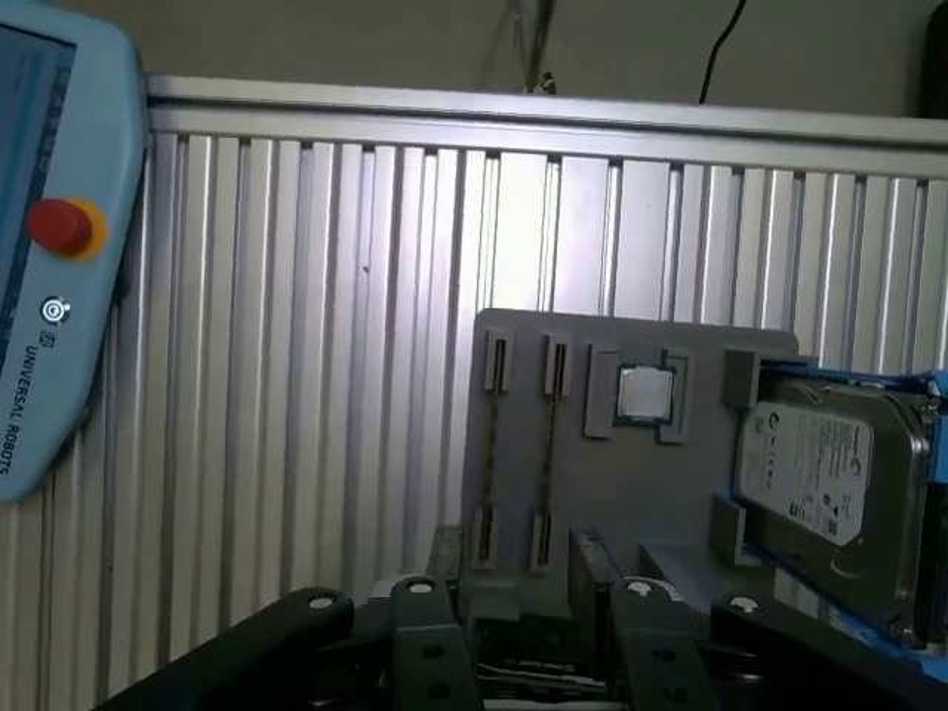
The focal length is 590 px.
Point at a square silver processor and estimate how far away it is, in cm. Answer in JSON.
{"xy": [646, 385], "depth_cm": 35.7}
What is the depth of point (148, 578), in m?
0.38
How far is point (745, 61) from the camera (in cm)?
90.8
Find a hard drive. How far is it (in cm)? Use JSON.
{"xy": [837, 480], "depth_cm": 26.9}
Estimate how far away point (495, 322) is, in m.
0.37
